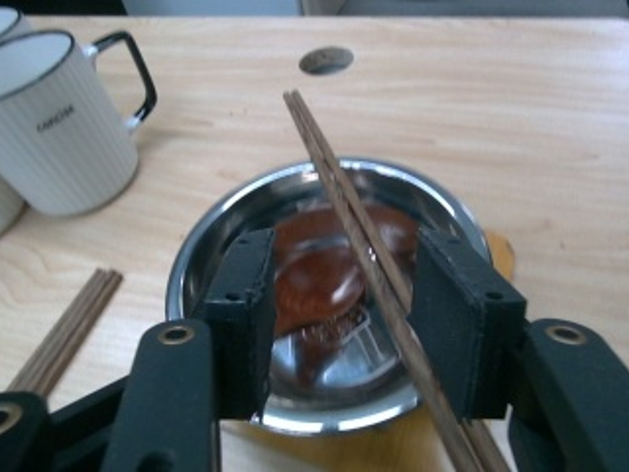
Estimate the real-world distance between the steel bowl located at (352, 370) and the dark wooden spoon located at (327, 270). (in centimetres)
4.9 cm.

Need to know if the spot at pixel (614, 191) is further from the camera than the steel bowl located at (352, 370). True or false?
True.

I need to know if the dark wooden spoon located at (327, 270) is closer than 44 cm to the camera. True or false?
True.

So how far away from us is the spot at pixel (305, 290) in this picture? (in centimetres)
20.6 cm.

